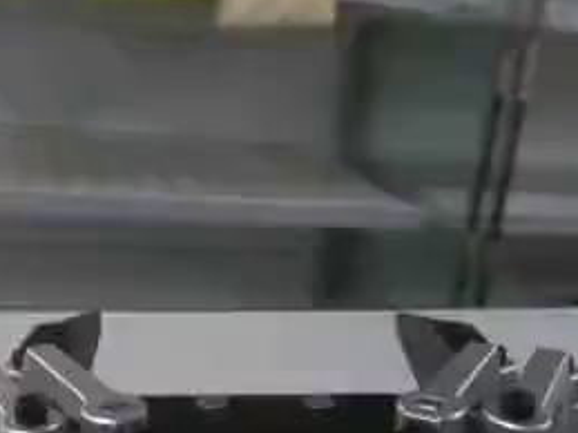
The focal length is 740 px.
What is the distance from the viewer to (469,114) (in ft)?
5.459

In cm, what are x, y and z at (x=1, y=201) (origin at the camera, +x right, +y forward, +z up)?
(-40.3, 99.5, 1.9)

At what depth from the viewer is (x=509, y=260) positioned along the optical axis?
1.855 metres

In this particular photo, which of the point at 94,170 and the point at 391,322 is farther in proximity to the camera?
the point at 94,170

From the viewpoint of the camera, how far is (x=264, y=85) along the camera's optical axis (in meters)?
1.507

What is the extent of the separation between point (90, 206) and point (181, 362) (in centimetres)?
60.4

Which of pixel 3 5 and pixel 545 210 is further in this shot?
pixel 545 210

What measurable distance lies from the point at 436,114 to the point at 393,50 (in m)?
0.194

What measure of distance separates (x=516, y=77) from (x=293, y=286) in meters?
0.692

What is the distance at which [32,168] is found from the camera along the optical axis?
44.21 inches

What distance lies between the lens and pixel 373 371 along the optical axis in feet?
1.732

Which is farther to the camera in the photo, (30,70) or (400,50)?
(400,50)

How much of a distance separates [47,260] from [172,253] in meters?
0.251

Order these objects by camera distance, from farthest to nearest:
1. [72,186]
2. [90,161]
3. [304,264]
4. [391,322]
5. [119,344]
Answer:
[304,264], [90,161], [72,186], [391,322], [119,344]

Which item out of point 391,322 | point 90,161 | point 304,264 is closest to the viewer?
point 391,322

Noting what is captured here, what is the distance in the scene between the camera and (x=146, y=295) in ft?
4.961

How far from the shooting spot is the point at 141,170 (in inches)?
47.79

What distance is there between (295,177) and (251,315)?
2.543 ft

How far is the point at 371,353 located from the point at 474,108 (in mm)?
1210

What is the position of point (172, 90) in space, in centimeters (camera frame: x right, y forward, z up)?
(-23.3, 143.7, 25.1)

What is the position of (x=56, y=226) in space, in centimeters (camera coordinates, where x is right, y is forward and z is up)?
(-45.3, 139.9, -2.0)

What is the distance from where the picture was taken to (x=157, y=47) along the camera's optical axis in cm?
140.0

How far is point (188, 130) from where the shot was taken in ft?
4.852
